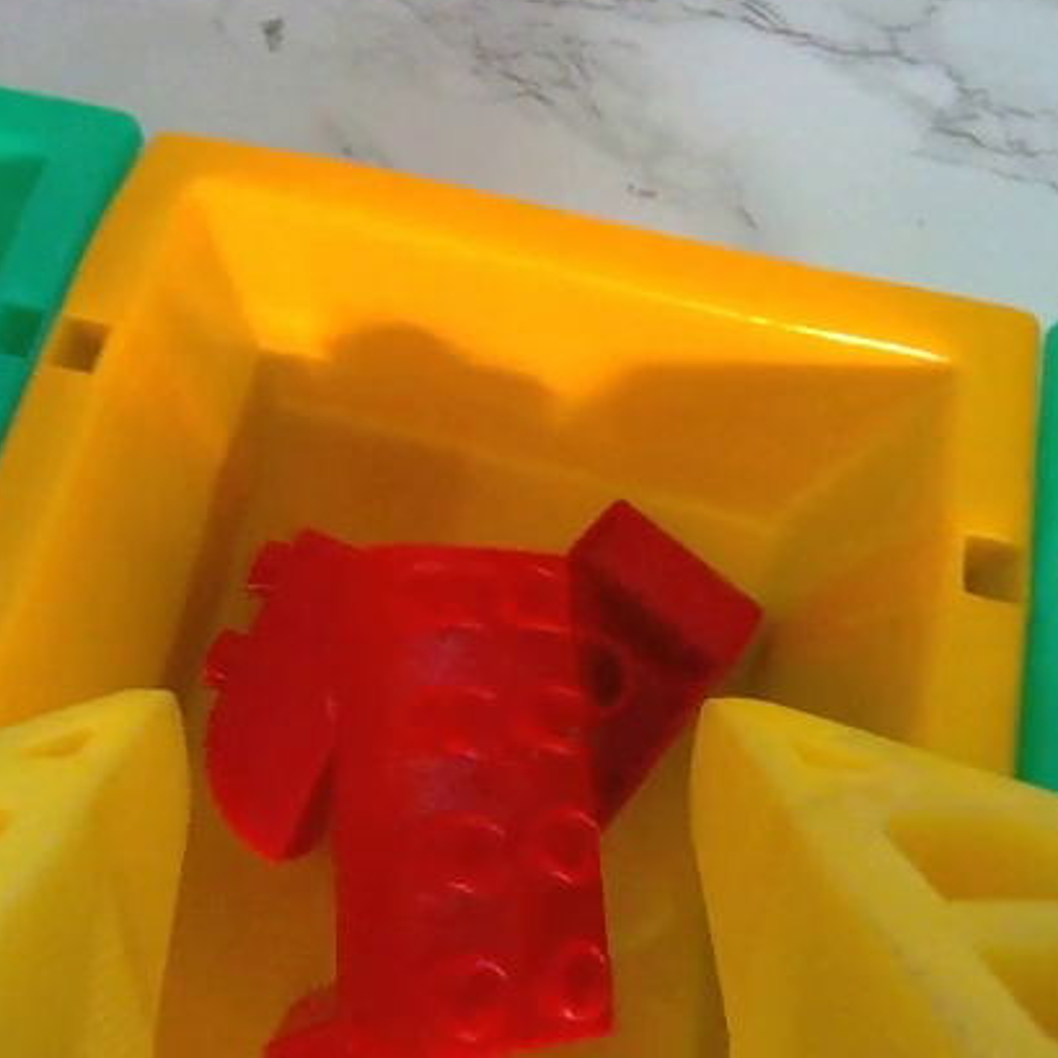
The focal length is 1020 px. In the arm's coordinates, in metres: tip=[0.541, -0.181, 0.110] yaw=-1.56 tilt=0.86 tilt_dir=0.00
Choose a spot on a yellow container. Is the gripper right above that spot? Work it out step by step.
Yellow container: at (386, 257)
Where the gripper would land: (432, 773)
Offset right in the picture ≈ -0.007 m
Offset up in the picture ≈ 0.065 m
Picture right, in the arm's axes = (cos(yaw), sin(yaw)) = (cos(-1.56), sin(-1.56)) = (0.011, -1.000)
Picture up, in the arm's axes = (-sin(yaw), cos(yaw)) = (1.000, 0.011)
Move = offset right × picture right + offset up × picture up = -0.007 × (0.011, -1.000) + 0.065 × (1.000, 0.011) = (0.065, 0.008) m
Target = tip + move = (0.541, -0.181) + (0.065, 0.008) = (0.606, -0.173) m
Distance to move = √(0.065² + 0.008²) = 0.065 m
Lined up (within 0.02 m)? 0.065 ≥ 0.02, so no
